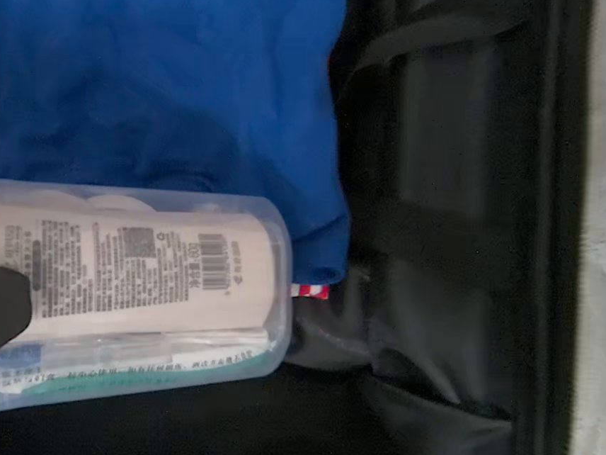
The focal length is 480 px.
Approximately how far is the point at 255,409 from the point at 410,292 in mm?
98

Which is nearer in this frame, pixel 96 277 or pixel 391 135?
pixel 96 277

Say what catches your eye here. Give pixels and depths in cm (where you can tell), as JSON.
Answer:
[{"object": "clear toiletry case", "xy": [140, 282]}, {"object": "folded blue cloth", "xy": [102, 53], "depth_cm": 22.9}]

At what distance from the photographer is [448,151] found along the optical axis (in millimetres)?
217

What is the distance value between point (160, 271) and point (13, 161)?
131 mm

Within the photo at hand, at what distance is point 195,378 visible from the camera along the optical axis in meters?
0.17

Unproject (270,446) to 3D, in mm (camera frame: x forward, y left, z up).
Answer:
(238, 18, -102)

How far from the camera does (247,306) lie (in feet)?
0.56

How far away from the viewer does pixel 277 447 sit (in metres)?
0.24

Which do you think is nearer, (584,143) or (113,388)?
(113,388)

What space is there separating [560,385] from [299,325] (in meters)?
0.10

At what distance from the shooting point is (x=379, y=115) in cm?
23.8

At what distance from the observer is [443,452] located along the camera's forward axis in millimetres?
199

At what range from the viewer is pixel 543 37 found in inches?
7.92

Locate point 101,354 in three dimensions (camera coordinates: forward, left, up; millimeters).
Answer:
(145, 66, -40)

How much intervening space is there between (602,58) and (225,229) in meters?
0.23

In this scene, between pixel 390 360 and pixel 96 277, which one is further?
pixel 390 360

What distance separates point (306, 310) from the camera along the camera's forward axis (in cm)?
23.8
